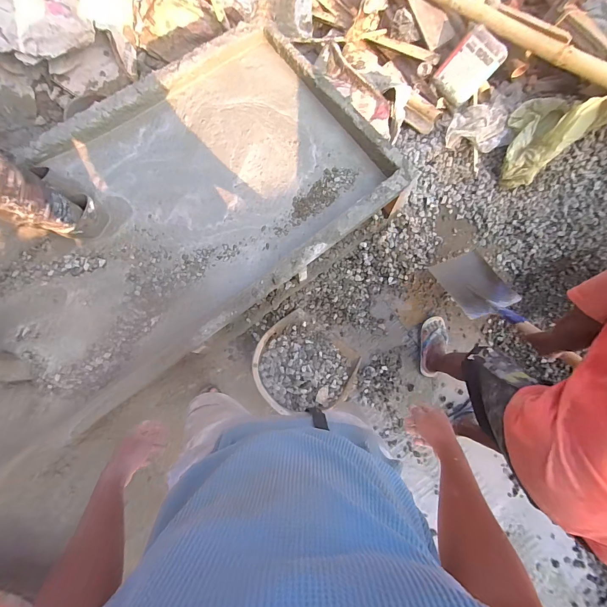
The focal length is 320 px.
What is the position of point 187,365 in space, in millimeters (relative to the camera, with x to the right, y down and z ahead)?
(-482, 255, 1344)

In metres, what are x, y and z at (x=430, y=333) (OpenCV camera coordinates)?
(0.561, 0.132, 1.431)

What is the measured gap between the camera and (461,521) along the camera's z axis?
18.21 inches

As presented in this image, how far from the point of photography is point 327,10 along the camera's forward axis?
4.985 ft

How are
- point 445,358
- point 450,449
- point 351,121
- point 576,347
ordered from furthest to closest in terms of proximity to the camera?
point 445,358, point 351,121, point 576,347, point 450,449

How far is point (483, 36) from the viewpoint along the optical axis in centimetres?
120.3

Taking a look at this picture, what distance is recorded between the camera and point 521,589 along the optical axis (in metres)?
0.360

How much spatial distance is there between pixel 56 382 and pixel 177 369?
39.7cm

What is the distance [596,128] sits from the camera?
1.238 m

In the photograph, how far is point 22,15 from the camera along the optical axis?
1230mm

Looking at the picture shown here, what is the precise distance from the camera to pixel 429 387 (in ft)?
4.682

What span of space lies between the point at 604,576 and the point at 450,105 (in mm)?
1985

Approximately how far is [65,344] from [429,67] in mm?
1779

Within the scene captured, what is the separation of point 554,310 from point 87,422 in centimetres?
179.5

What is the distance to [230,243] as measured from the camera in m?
1.210

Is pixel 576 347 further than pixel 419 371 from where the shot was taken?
No

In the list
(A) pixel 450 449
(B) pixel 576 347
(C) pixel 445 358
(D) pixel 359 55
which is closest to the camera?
(A) pixel 450 449

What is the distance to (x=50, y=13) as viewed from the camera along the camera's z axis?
48.63 inches

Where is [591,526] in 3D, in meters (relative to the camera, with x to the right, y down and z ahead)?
(0.527, 0.407, 0.593)

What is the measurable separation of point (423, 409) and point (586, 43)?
142.3 cm

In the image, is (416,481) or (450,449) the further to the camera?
(416,481)

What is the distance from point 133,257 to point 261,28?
1.004 metres
